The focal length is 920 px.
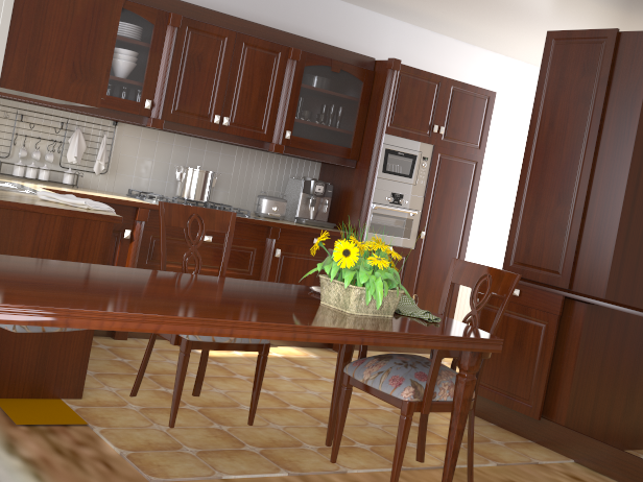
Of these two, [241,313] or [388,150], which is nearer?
[241,313]

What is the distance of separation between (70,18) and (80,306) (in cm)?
212

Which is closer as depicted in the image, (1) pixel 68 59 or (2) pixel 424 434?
(2) pixel 424 434

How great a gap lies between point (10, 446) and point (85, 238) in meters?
0.96

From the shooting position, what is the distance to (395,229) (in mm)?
6522

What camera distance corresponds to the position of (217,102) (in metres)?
5.74

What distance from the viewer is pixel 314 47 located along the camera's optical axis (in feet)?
19.9

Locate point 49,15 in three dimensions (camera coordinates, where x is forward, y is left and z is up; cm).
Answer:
(379, 110, 92)

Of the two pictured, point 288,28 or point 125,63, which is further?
point 288,28

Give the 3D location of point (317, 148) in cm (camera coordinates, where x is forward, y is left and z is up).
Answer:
(619, 2, 62)

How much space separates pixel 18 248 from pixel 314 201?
2.74 m

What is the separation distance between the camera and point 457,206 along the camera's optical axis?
680 centimetres

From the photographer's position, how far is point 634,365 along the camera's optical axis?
15.9 ft

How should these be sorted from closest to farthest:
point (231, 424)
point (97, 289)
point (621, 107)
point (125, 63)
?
point (97, 289) < point (231, 424) < point (621, 107) < point (125, 63)

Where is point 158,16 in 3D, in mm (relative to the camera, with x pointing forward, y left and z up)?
(5444, 958, 1324)

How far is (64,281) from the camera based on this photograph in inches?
93.6

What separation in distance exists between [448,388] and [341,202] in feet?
11.9

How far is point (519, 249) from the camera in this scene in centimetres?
513

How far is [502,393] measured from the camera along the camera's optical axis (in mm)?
4899

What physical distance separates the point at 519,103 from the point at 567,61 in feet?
9.27

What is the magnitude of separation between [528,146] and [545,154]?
0.14 metres

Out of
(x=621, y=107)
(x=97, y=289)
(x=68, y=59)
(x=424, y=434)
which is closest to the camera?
(x=97, y=289)

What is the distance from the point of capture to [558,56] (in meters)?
5.04
